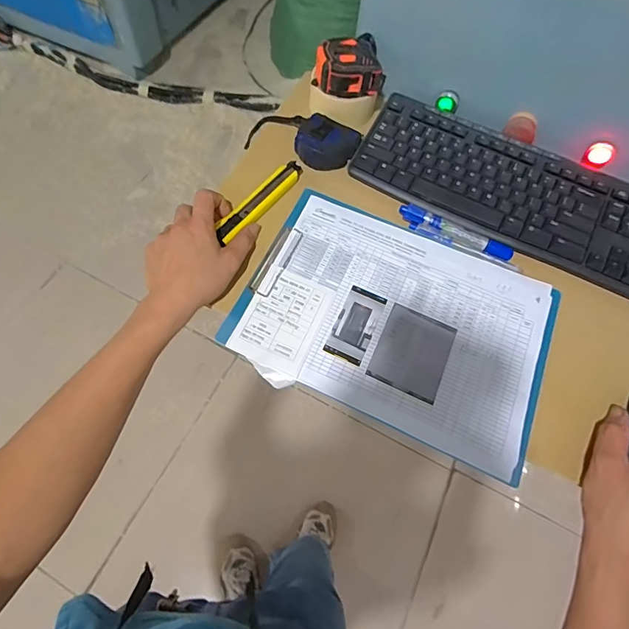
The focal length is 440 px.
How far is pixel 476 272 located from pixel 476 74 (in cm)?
25.7

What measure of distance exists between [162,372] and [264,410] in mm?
384

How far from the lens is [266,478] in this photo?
1.465 meters

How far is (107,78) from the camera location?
2185 mm

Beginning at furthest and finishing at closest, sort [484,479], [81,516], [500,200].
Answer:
[484,479] → [81,516] → [500,200]

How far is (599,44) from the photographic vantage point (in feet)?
1.516

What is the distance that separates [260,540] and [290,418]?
37.7 centimetres

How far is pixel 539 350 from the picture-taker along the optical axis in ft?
1.543

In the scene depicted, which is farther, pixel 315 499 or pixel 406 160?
pixel 315 499

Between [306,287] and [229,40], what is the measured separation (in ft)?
8.328

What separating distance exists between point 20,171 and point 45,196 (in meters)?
0.236

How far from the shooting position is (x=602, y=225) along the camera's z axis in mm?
511

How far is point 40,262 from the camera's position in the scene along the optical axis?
5.734ft

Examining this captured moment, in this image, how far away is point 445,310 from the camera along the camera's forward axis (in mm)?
485

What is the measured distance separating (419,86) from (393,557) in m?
1.299

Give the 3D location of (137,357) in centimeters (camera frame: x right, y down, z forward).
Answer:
(-16.2, 3.8, 39.2)

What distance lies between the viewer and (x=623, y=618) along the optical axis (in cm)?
37.1

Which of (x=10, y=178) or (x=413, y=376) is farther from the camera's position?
(x=10, y=178)

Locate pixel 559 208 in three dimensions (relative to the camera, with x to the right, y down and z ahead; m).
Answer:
(0.286, -0.126, 0.517)

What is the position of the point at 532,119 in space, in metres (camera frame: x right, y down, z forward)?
(0.275, -0.247, 0.547)

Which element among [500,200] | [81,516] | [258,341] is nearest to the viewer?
[258,341]

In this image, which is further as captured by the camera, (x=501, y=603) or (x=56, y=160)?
(x=56, y=160)

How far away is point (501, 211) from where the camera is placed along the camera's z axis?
514 mm
